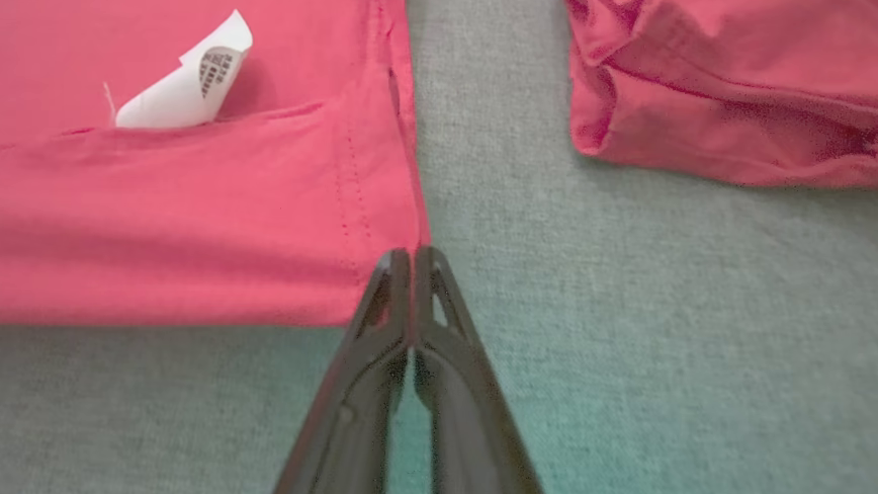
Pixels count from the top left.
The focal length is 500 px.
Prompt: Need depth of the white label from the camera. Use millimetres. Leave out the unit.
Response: 145

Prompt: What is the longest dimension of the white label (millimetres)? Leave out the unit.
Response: 40

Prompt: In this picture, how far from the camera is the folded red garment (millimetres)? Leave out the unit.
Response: 149

